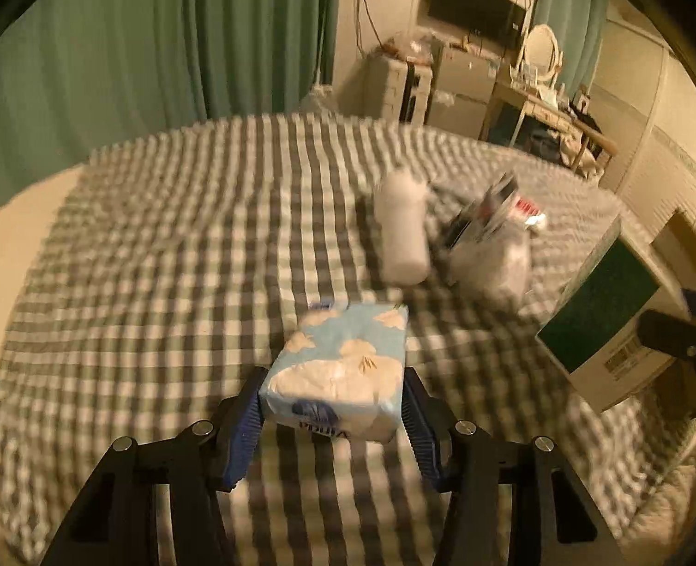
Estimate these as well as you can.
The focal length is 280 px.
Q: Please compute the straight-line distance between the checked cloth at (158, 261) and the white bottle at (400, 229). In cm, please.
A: Around 19cm
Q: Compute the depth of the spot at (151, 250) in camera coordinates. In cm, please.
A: Around 19cm
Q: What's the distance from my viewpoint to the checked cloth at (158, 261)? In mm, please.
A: Around 183mm
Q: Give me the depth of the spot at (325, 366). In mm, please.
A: Around 111mm
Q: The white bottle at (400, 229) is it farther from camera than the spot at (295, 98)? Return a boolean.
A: False
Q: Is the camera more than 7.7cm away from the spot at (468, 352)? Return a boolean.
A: True
